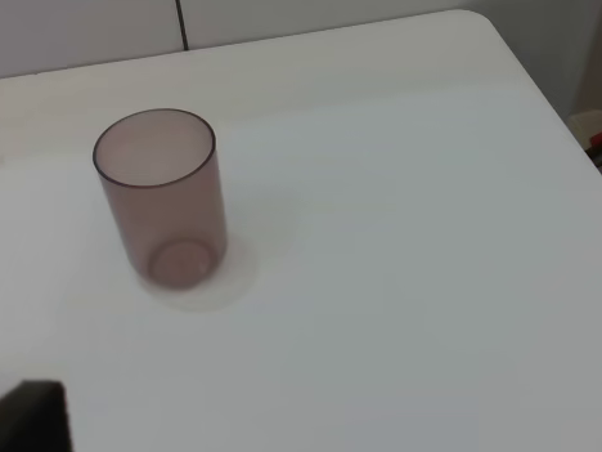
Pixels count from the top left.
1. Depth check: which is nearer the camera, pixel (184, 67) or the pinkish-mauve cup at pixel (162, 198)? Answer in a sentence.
Weighing pixel (184, 67) against the pinkish-mauve cup at pixel (162, 198) for camera distance, the nearer is the pinkish-mauve cup at pixel (162, 198).
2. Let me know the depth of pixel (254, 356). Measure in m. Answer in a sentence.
The estimated depth of pixel (254, 356) from the camera is 0.453 m.
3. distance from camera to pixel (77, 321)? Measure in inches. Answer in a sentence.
Pixel (77, 321) has a depth from the camera of 18.8 in.
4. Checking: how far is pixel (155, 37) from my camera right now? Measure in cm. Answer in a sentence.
Pixel (155, 37) appears at a camera distance of 67.4 cm.
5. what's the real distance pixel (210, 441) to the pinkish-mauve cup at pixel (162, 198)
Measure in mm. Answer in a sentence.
The straight-line distance between pixel (210, 441) and the pinkish-mauve cup at pixel (162, 198) is 132 mm.
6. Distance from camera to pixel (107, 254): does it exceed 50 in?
no
